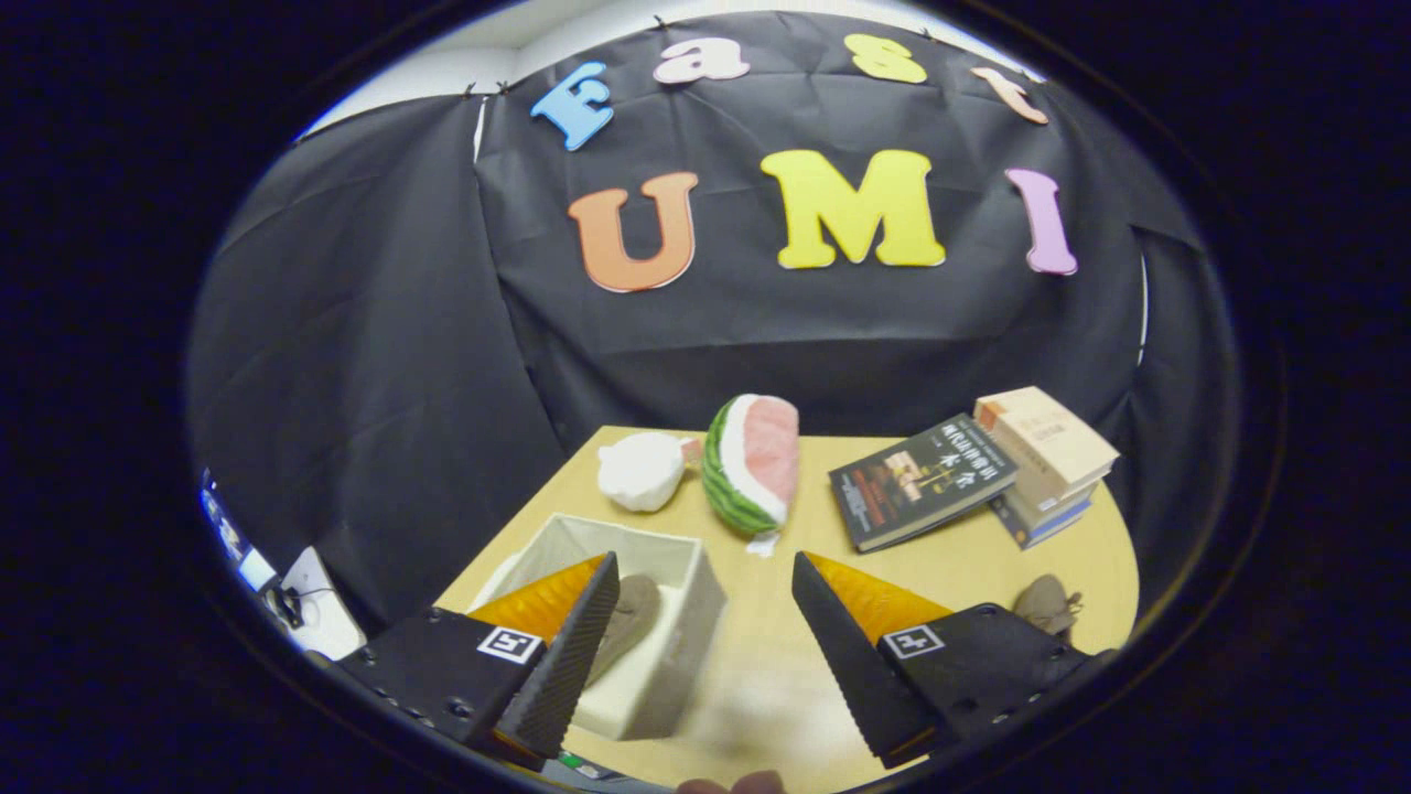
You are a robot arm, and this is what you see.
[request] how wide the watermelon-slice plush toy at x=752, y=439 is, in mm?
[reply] 137 millimeters wide.
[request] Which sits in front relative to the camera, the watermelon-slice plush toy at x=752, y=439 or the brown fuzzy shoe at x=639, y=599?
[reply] The brown fuzzy shoe is closest.
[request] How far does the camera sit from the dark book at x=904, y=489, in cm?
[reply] It's 44.2 centimeters away.
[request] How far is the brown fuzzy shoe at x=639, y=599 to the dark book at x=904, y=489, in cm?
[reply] Straight line: 39.1 centimeters.
